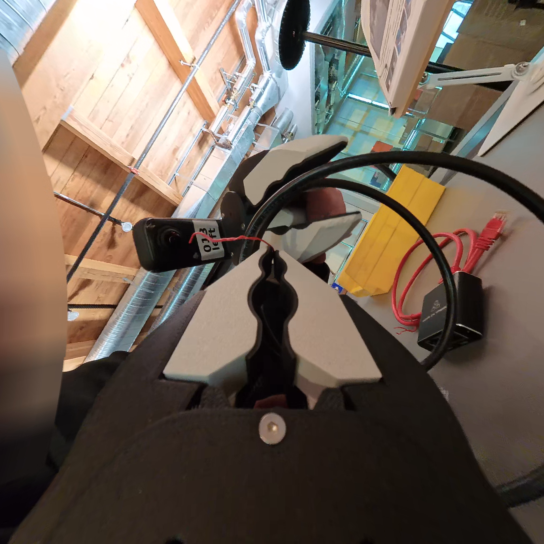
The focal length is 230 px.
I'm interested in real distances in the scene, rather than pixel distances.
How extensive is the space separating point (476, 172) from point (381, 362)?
96 mm

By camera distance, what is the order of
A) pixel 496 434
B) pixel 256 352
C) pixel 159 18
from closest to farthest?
pixel 256 352, pixel 496 434, pixel 159 18

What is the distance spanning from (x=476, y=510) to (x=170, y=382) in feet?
0.223

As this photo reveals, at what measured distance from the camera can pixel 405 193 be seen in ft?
1.648

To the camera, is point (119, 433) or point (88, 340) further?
point (88, 340)

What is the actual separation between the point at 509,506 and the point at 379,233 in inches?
18.10

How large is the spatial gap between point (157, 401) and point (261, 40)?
375.2 centimetres

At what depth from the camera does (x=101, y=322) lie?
3387 millimetres

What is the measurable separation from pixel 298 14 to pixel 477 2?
2.578 metres

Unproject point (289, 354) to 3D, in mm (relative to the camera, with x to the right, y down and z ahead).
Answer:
(6, 26, 71)

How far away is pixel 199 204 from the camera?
309.5 centimetres

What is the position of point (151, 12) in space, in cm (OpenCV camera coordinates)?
(-105.7, -227.8, 200.7)

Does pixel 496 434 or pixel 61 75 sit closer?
pixel 496 434

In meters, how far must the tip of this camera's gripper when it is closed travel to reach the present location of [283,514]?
0.127

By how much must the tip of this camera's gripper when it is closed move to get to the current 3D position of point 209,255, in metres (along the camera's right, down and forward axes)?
(-0.061, -0.001, 0.067)

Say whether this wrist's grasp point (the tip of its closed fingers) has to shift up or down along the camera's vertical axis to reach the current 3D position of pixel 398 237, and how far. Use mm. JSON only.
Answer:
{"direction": "up", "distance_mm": 60}

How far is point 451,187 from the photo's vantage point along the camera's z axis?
465mm

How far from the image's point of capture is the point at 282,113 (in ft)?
12.950

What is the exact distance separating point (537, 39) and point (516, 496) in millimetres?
4191

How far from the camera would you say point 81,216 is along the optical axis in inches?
97.06

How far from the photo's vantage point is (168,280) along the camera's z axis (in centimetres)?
322.6

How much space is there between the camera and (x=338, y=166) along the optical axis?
11.7 centimetres

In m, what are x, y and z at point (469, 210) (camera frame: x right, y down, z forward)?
(0.276, -0.086, 0.319)

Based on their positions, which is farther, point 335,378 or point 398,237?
point 398,237

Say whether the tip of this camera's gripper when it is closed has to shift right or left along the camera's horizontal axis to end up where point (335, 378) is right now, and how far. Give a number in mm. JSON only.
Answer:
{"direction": "right", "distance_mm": 17}

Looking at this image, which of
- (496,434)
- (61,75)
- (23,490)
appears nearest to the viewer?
(496,434)

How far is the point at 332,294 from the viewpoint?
9.4cm
